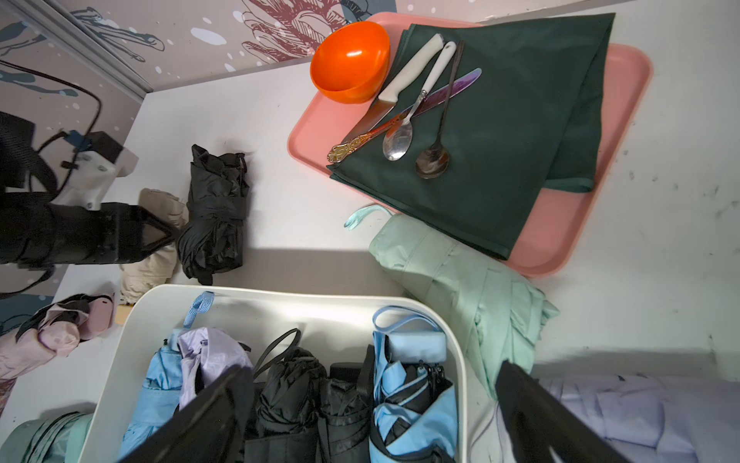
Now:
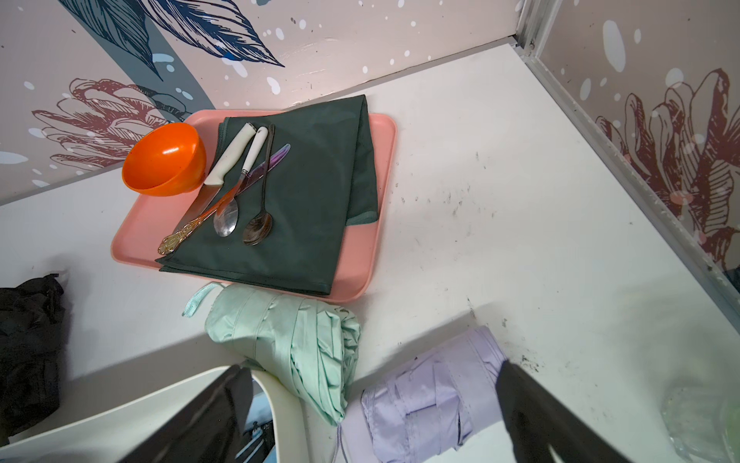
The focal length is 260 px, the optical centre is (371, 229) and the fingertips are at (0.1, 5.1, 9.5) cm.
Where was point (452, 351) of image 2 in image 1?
[693, 399]
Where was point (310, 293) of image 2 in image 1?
[483, 251]
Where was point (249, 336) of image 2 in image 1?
[423, 275]
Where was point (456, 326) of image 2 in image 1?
[680, 361]
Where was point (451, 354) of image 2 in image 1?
[691, 402]
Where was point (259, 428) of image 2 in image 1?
[424, 368]
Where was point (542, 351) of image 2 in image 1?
out of view
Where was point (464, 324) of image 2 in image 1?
[694, 365]
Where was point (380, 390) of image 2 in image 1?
[569, 393]
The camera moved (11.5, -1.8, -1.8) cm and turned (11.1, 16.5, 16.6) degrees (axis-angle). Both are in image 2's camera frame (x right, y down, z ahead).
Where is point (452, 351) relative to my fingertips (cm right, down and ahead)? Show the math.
Match in image 1: (693, 399)
Lens distortion: small
With the camera's turn undone = (693, 399) rotated by (-11.1, -16.5, -16.6) degrees = (602, 342)
Disparity in x = 602 - 452 = 150 px
Pixels from centre = 602 - 371 = 231 px
Depth = (focal length * move right - pixels from centre * move ahead) / disparity = (260 * 11.5 - 231 * (-1.8)) / 150 = (2990 - (-415.8)) / 150 = 3405.8 / 150 = 22.7 cm
Right of the camera ~ 7.1 cm
Down from the camera ~ 10.0 cm
From the fingertips = (right, down, depth) - fingertips = (7.1, 10.0, 22.7) - (0.1, 5.1, 9.5) = (7.0, 4.9, 13.2) cm
Would closing now pinch that exact spot? no
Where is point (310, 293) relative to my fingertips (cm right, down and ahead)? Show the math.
Match in image 1: (483, 251)
Lens distortion: small
With the camera's turn undone = (483, 251) rotated by (-11.1, -16.5, -16.6) degrees = (413, 278)
Disparity in x = 413 - 310 = 103 px
Pixels from centre = 413 - 371 = 42 px
Depth = (focal length * move right - pixels from centre * move ahead) / disparity = (260 * 11.5 - 42 * (-1.8)) / 103 = (2990 - (-75.6)) / 103 = 3065.6 / 103 = 29.8 cm
Right of the camera ~ -7.0 cm
Down from the camera ~ 6.9 cm
From the fingertips = (right, down, depth) - fingertips = (-7.0, 6.9, 29.8) - (0.1, 5.1, 9.5) = (-7.1, 1.8, 20.3) cm
Would closing now pinch that exact spot? no
